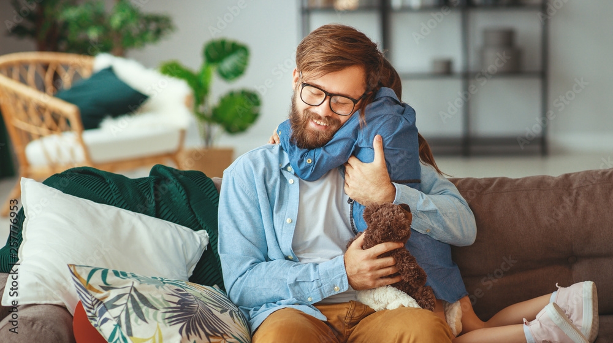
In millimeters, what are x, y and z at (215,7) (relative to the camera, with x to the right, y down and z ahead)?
(-1004, -1805, 5574)

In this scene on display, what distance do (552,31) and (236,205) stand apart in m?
4.87

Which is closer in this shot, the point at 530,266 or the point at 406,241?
the point at 406,241

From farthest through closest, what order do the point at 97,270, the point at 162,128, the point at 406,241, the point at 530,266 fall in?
the point at 162,128, the point at 530,266, the point at 406,241, the point at 97,270

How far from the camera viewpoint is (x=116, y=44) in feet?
15.2

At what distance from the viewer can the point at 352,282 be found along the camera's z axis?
1141mm

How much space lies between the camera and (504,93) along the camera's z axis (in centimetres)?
513

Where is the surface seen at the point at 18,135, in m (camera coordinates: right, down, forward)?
(-1.92, -0.24, 3.37)

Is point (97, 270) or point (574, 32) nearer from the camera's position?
point (97, 270)

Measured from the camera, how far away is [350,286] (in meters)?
1.17

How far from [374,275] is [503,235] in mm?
499

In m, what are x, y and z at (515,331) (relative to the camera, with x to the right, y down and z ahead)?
(0.50, 0.38, 1.21)

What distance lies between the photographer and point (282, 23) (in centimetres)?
553

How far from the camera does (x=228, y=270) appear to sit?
1206 mm

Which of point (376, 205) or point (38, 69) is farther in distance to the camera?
point (38, 69)

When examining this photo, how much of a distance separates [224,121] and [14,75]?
5.30ft

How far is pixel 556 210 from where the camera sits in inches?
55.6

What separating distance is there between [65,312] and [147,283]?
20 centimetres

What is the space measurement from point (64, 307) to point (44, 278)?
75 millimetres

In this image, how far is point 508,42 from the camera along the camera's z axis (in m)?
4.81

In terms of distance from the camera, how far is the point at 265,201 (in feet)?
4.02

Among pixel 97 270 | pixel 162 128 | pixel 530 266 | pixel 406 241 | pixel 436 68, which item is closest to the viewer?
pixel 97 270

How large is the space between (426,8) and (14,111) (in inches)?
146
